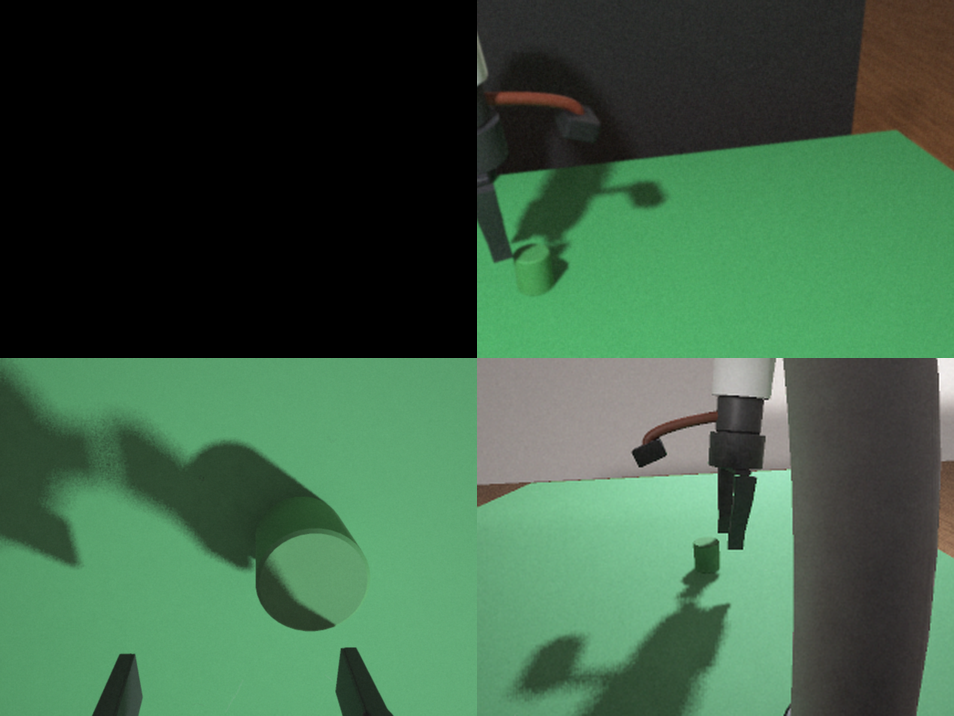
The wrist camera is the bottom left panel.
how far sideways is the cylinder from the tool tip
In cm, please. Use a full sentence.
Relative to the jaws, the side-to-side position of the cylinder is 2.5 cm right.
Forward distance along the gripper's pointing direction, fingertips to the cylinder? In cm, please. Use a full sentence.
In the gripper's forward direction, the gap from the tips to the cylinder measures 1.2 cm.
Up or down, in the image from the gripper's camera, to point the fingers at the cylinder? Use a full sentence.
In image space, the end effector points at the cylinder after moving up.
